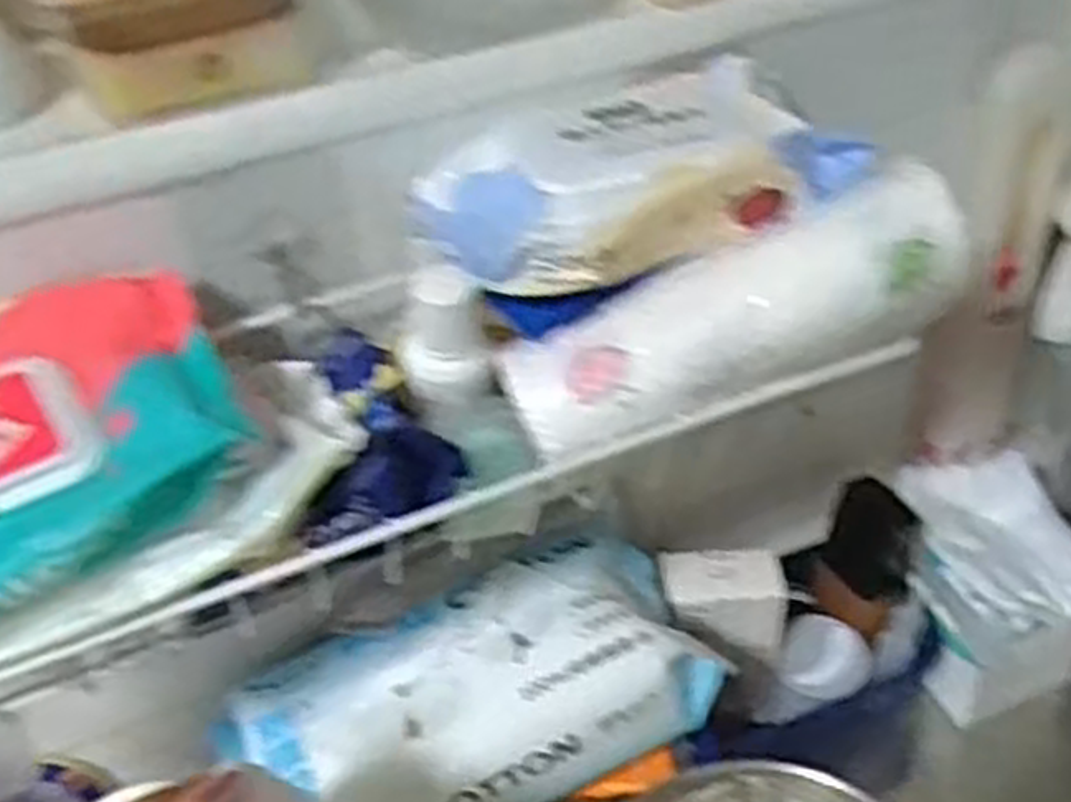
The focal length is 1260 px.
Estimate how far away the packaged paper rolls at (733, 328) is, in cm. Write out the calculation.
Endpoints: (524, 427), (962, 215)
Real span ≈ 18.3 cm
Apparent span = √((962 - 524)² + (427 - 215)²) = 487 px
Depth = focal length × real span / apparent span = 1260 × 18.3 / 487 = 47.3 cm
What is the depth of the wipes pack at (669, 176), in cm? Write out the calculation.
Endpoints: (449, 261), (858, 144)
Real span ≈ 16.2 cm
Apparent span = √((858 - 449)² + (261 - 144)²) = 425 px
Depth = focal length × real span / apparent span = 1260 × 16.2 / 425 = 48.0 cm
